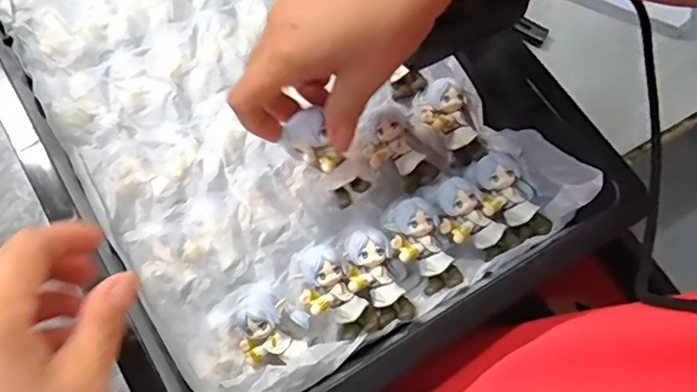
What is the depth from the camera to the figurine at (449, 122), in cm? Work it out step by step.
Edge pixels: (427, 84), (481, 157)
True size across the line of sight ≈ 6.5 cm
Size in the image = sqrt((481 - 427)^2 + (157 - 84)^2) = 91 px
Focal length ≈ 540 px
Distance = focal length * true size / size in the image = 540 * 6.5 / 91 = 38.6 cm
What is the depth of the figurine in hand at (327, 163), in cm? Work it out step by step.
Edge pixels: (293, 115), (359, 196)
True size across the line of sight ≈ 6.1 cm
Size in the image = sqrt((359 - 293)^2 + (196 - 115)^2) = 104 px
Distance = focal length * true size / size in the image = 540 * 6.1 / 104 = 31.7 cm
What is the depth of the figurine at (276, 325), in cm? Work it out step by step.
Edge pixels: (242, 298), (289, 361)
True size across the line of sight ≈ 4.7 cm
Size in the image = sqrt((289 - 242)^2 + (361 - 298)^2) = 79 px
Distance = focal length * true size / size in the image = 540 * 4.7 / 79 = 32.1 cm
